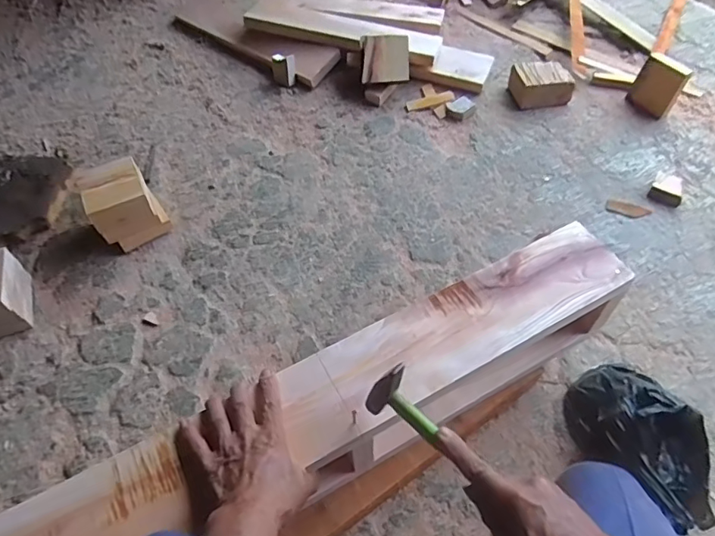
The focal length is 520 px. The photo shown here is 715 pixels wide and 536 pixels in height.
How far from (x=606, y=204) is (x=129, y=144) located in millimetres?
995

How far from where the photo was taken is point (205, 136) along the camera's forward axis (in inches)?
45.18

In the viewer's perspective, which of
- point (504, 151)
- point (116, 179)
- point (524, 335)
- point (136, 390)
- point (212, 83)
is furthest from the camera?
point (212, 83)

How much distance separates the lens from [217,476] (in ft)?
1.637

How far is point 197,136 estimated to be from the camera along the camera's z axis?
3.759 feet

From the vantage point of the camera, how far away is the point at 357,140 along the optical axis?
3.718 feet

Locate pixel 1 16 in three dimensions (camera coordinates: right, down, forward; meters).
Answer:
(-0.939, -0.666, 1.390)

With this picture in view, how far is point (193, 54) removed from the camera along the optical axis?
1.312 meters

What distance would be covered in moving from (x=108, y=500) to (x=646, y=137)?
3.857 ft

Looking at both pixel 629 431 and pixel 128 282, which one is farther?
pixel 128 282

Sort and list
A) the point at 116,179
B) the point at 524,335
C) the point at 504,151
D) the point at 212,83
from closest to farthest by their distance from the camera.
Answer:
1. the point at 524,335
2. the point at 116,179
3. the point at 504,151
4. the point at 212,83

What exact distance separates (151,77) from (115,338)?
71.2 centimetres

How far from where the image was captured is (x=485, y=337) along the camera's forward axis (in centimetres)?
61.2

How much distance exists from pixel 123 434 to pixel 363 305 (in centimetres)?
41.5

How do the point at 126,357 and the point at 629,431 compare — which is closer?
the point at 629,431

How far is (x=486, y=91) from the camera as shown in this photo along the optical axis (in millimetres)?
1208

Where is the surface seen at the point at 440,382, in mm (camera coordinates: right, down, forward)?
(93, 128, 577)

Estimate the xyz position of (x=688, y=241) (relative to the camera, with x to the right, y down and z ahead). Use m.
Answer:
(0.622, -0.051, 0.956)

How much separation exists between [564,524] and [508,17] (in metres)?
1.351

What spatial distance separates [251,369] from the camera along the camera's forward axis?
2.720ft

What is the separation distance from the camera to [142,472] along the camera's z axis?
53.5 cm

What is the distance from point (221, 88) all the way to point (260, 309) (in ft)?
2.072

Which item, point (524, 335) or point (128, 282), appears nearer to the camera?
point (524, 335)
